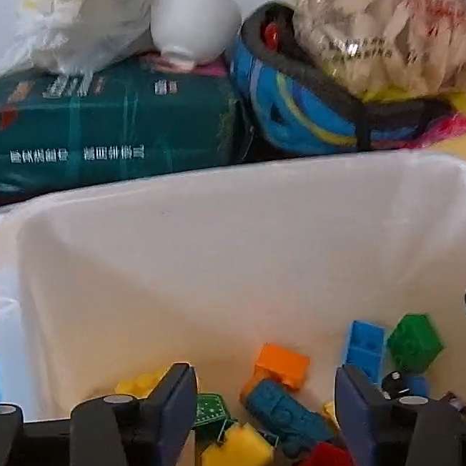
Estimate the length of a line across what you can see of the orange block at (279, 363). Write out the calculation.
Actual size ~ 3.2 cm
Edges: (259, 354), (305, 376)
Size in pixels = sqrt((305 - 259)**2 + (376 - 354)**2) = 51 px
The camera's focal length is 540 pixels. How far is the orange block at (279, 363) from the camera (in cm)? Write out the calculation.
Distance from the camera = focal length * actual size / size in pixels = 540 * 3.2 / 51 = 33.9 cm
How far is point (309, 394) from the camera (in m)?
0.33
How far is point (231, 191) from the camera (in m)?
0.26
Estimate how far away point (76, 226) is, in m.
0.23
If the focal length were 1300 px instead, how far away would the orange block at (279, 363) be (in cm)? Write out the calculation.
Distance from the camera = focal length * actual size / size in pixels = 1300 * 3.2 / 51 = 81.6 cm
